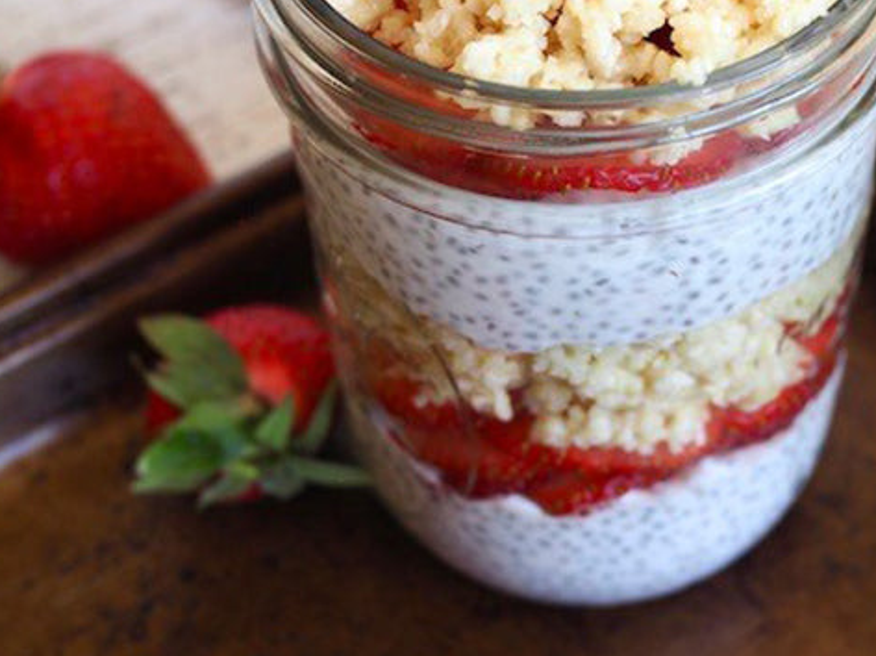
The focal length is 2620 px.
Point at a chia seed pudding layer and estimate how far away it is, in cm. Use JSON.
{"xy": [591, 247], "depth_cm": 32.4}
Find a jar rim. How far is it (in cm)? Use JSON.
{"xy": [380, 56], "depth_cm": 31.1}
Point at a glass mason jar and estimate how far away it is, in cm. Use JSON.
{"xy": [578, 264], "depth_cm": 32.6}
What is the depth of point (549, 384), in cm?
34.4
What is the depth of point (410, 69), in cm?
30.8
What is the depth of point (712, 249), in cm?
33.1
